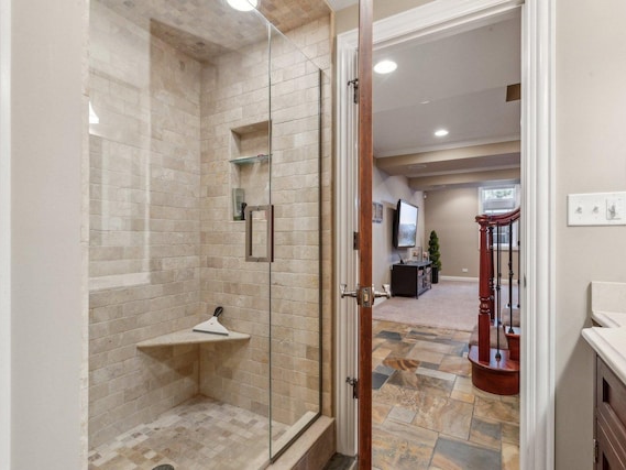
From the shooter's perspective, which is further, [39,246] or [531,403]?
[531,403]

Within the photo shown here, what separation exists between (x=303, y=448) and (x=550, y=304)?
4.21ft

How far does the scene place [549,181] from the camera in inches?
50.7

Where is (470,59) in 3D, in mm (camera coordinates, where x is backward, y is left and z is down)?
(-2484, -1236, -1375)

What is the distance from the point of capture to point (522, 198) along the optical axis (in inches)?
54.1

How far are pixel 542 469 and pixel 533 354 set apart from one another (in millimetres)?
466

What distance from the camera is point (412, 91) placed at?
10.1 feet

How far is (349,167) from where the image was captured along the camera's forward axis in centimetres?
171

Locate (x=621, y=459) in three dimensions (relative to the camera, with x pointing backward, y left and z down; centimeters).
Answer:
(-77, -75, 55)

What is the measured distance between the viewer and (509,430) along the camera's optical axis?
1.92m

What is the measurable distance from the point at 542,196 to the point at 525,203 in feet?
0.21

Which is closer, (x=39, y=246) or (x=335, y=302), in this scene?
(x=39, y=246)

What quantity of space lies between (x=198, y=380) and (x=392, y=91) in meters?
3.01

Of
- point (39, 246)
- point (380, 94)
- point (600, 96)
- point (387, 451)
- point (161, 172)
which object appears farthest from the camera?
point (380, 94)

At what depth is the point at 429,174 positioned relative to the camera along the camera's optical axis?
6874mm

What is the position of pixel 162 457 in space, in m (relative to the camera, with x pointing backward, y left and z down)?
(-1.67, 0.81, 1.19)

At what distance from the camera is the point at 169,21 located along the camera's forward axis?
6.37 ft

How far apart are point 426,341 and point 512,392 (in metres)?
1.23

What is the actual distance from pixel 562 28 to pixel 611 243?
34.7 inches

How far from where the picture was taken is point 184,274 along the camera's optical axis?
7.32ft

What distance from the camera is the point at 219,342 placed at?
2199mm

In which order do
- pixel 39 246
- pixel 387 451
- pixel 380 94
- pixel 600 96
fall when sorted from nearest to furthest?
pixel 39 246, pixel 600 96, pixel 387 451, pixel 380 94
